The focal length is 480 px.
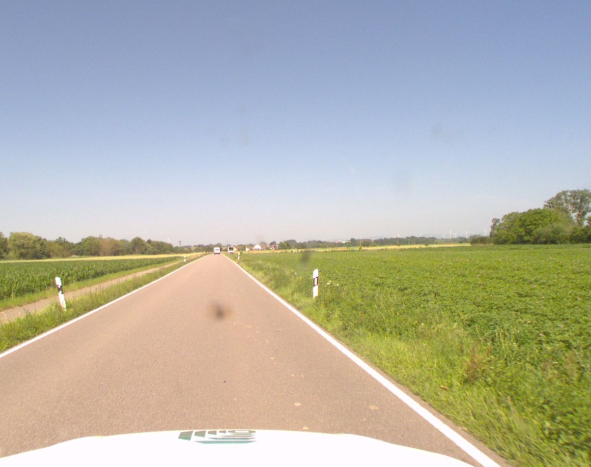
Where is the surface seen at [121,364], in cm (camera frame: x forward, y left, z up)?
(622, 242, -179)

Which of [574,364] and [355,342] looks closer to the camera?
[574,364]

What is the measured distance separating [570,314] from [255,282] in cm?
1463

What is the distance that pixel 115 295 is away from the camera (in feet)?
54.8

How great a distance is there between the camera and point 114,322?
10.3m

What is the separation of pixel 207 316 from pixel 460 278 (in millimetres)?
13480

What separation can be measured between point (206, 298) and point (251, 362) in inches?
347

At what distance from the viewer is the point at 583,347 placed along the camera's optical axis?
716cm

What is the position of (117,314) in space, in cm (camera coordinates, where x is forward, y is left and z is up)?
(1162, 463, -207)

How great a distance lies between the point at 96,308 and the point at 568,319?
11.2 meters

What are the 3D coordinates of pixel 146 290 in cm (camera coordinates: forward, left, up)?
(1946, 645, -239)

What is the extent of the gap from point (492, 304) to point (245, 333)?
19.7 ft

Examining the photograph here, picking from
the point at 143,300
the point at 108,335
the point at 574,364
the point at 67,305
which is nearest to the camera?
the point at 574,364

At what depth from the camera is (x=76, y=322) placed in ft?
34.5

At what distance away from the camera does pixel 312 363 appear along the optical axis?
6396mm

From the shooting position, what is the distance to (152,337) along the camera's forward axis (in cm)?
825

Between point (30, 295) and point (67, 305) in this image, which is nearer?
point (67, 305)

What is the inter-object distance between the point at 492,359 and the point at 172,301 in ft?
34.2

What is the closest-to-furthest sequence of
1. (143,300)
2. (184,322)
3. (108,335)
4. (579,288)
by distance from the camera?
(108,335) → (184,322) → (143,300) → (579,288)

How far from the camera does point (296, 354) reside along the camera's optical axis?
7.02 metres

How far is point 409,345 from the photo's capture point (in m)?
6.83

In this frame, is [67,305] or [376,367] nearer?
[376,367]

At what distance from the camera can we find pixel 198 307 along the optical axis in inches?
486
